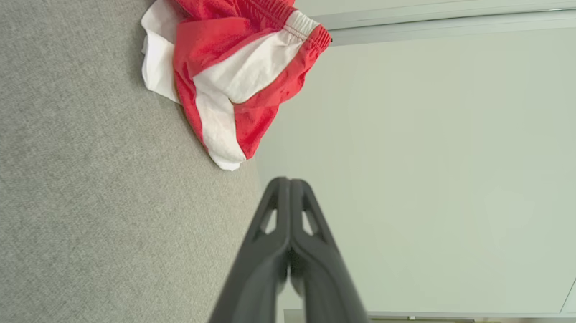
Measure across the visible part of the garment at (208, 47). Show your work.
True size ~ 13.2 cm
Opposite edges: (144, 47), (326, 47)
Size in the image = 326 - 144 = 182 px
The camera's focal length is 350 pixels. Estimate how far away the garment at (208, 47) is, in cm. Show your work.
Distance from the camera = focal length * true size / size in the image = 350 * 13.2 / 182 = 25.4 cm
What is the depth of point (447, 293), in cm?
112.1
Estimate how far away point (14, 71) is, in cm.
14.9
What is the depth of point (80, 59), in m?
0.184
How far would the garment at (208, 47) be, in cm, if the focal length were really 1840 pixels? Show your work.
Distance from the camera = focal length * true size / size in the image = 1840 * 13.2 / 182 = 133.5 cm
